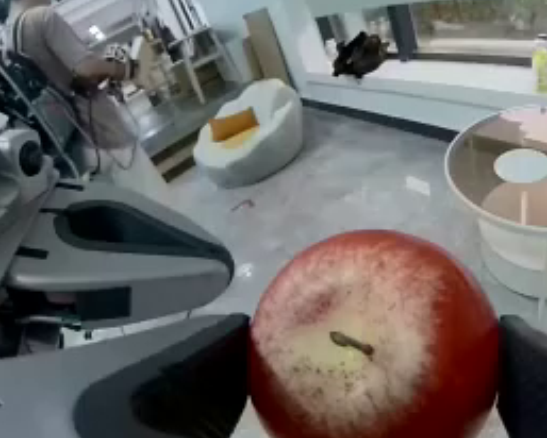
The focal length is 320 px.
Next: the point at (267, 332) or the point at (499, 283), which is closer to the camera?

The point at (267, 332)

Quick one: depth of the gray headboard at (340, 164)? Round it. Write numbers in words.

Not in frame

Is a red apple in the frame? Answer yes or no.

Yes

